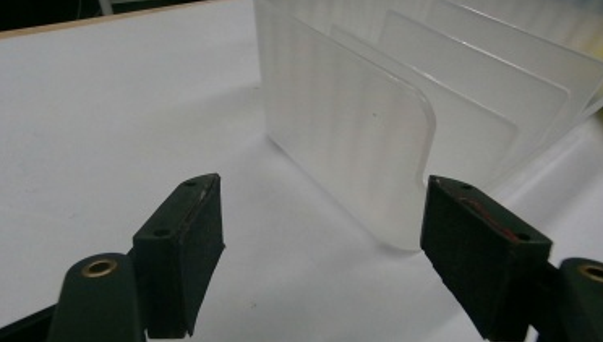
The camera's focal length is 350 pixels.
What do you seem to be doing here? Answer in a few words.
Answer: Approaching a plastic rack, perhaps to grasp it.
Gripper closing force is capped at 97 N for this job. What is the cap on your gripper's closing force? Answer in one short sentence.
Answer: The closing force is capped at 97 N.
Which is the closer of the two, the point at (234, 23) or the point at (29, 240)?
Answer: point at (29, 240)
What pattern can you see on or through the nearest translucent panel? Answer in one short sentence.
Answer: It shows faint vertical stripes.
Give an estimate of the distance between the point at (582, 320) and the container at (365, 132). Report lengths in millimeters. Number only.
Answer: 106
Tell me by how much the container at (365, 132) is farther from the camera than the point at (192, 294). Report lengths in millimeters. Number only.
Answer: 79
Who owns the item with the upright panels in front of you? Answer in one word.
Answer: Unknown
